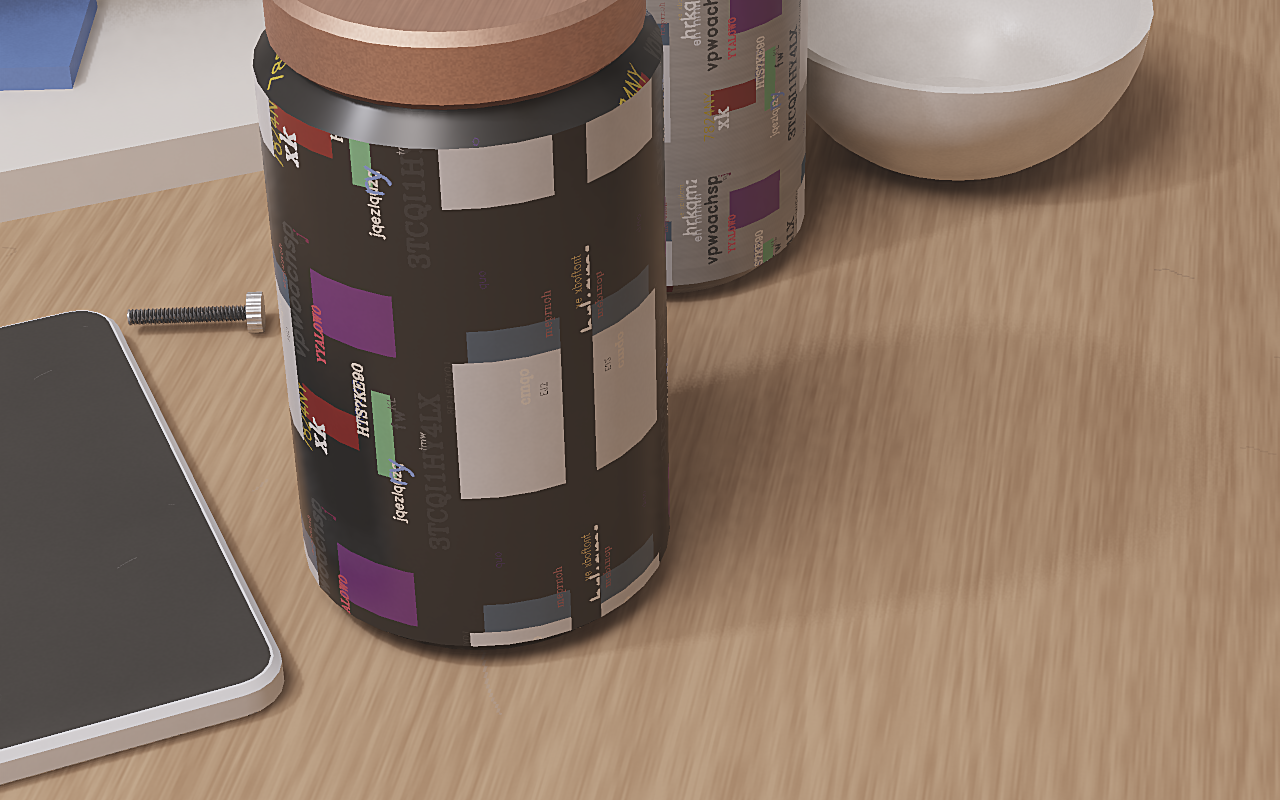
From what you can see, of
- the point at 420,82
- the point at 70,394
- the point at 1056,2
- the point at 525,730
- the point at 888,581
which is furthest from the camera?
the point at 1056,2

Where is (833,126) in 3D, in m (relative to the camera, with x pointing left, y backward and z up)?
(-0.047, -0.686, 0.067)

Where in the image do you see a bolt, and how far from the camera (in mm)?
(206,314), 647 mm

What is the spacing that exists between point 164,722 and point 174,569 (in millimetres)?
44

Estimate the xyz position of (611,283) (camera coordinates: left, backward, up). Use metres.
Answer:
(0.005, -0.513, 0.021)

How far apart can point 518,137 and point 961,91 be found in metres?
0.201

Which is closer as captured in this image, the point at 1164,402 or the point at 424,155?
the point at 424,155

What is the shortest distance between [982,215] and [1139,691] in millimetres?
179

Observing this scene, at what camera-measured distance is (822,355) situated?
0.639 m

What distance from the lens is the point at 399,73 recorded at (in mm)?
479

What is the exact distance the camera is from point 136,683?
53.5cm

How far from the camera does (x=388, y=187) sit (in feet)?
1.606

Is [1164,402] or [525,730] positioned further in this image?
[1164,402]

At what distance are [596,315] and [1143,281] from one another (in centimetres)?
19.6

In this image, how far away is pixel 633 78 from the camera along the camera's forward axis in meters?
0.500

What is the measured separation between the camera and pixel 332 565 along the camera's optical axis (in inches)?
21.74

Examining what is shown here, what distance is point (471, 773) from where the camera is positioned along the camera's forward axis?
525mm

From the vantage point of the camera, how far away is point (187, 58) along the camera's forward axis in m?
0.734
